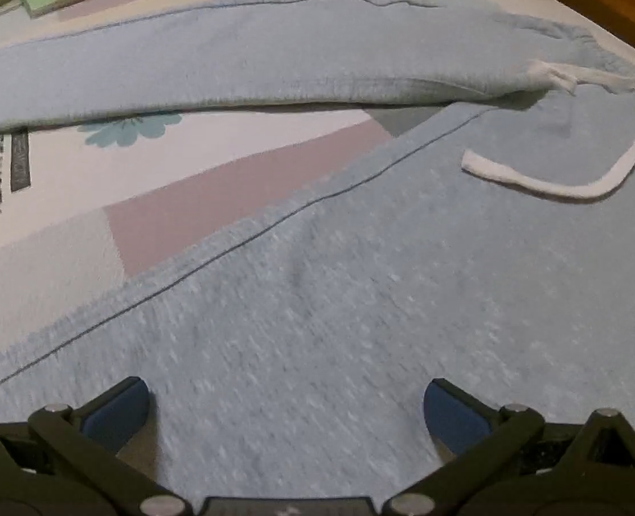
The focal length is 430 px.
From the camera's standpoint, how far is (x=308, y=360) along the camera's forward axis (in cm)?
15.5

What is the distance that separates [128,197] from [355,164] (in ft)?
0.401

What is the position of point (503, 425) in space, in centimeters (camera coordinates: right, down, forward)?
(4.6, 4.0, 9.0)

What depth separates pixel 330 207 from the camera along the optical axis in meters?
0.205

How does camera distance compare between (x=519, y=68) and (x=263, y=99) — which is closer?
(x=263, y=99)

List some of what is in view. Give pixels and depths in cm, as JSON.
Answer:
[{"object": "patchwork sheet", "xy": [7, 217], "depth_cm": 19.1}, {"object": "white drawstring", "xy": [572, 191], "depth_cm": 23.6}]

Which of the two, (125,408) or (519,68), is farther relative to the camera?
(519,68)

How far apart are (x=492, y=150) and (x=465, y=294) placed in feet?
0.400

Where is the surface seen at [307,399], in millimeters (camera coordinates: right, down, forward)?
(-3, 50, 145)

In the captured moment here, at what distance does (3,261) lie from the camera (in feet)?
0.563

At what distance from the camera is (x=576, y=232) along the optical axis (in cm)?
21.6

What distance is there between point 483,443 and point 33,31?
569 millimetres

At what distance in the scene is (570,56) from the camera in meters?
0.387

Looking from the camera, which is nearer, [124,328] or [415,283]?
[124,328]

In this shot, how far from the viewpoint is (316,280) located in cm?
17.8

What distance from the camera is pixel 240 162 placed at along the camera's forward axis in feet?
0.750

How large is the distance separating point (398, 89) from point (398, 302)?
0.539ft

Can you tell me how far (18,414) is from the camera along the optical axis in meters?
0.126
